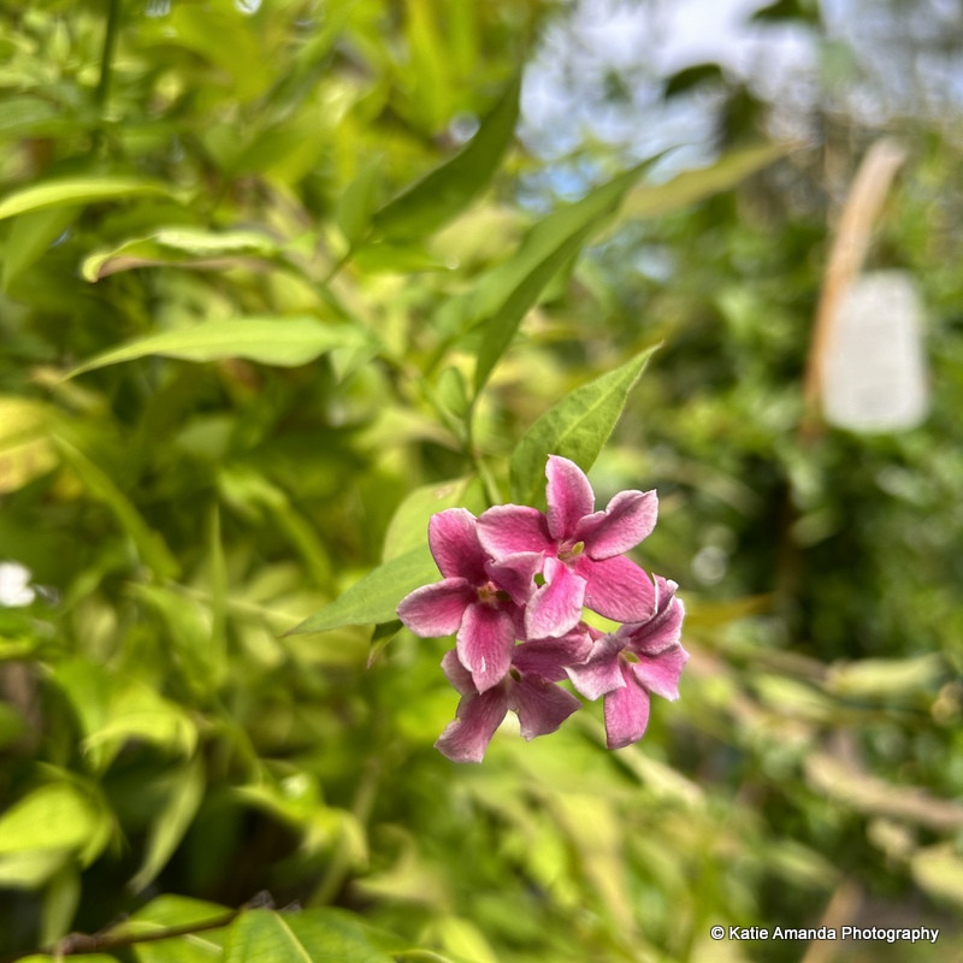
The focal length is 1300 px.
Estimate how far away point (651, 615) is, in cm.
16.1
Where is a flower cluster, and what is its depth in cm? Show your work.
Location: (543, 614)
Edges: (437, 746), (654, 491)
Span in the image = sqrt((654 - 437)^2 + (746 - 491)^2) = 335 px
Real span ≈ 4.2 cm
Depth = focal length * real span / span in the image = 1300 * 4.2 / 335 = 16.3 cm
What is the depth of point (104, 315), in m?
0.264
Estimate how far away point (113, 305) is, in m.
0.269
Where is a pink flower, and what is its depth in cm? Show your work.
Location: (577, 549)
Edges: (495, 506), (649, 612)
Span in the image = sqrt((649 - 495)^2 + (612 - 506)^2) = 187 px
Real span ≈ 2.3 cm
Depth = focal length * real span / span in the image = 1300 * 2.3 / 187 = 16.0 cm
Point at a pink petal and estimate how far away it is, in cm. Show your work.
Location: (485, 644)
Edges: (485, 604), (486, 690)
Span in the image = sqrt((486 - 485)^2 + (690 - 604)^2) = 86 px
Real span ≈ 1.0 cm
Depth = focal length * real span / span in the image = 1300 * 1.0 / 86 = 15.1 cm
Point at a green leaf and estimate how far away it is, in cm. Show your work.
Location: (237, 342)
Edges: (66, 376), (362, 332)
Span in the image = sqrt((362 - 66)^2 + (376 - 332)^2) = 299 px
Real span ≈ 4.8 cm
Depth = focal length * real span / span in the image = 1300 * 4.8 / 299 = 20.9 cm
